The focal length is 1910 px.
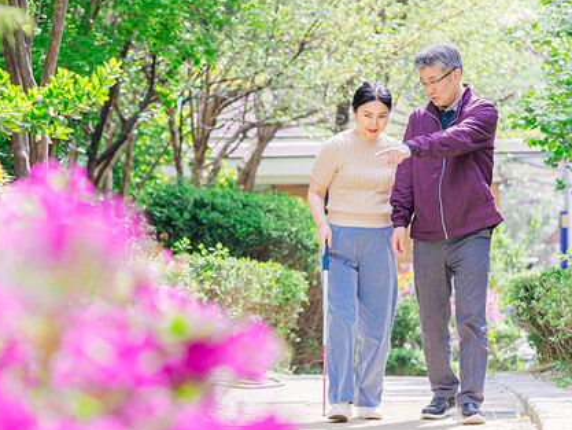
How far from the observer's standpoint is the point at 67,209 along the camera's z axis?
2957 mm

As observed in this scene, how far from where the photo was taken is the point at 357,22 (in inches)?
1119

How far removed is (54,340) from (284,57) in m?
24.9

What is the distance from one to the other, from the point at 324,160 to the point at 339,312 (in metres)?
0.94

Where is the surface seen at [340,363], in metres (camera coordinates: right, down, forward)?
(0.31, 0.85, 10.92)

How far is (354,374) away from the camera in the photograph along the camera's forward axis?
1191 centimetres

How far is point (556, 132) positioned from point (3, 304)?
46.1ft

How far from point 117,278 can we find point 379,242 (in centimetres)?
830

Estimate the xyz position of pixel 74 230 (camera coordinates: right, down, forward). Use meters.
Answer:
(-0.28, 0.02, 2.55)

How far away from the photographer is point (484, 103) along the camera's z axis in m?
10.7

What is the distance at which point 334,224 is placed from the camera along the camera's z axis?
37.2 ft

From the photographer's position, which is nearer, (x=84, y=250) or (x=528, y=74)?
(x=84, y=250)

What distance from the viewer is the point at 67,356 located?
102 inches

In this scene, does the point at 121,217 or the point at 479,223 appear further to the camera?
the point at 479,223

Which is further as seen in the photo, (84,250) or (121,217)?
(121,217)

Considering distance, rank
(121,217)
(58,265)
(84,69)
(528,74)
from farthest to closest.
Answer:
(528,74) > (84,69) > (121,217) > (58,265)

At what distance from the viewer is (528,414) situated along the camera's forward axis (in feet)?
37.7

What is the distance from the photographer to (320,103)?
93.8ft

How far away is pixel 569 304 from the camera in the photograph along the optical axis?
14959 mm

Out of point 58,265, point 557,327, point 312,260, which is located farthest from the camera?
point 312,260

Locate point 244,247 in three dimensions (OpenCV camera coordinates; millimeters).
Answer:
(-490, 392, 22721)

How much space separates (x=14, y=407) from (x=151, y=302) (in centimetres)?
105

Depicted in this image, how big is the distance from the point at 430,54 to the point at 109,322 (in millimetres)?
8160
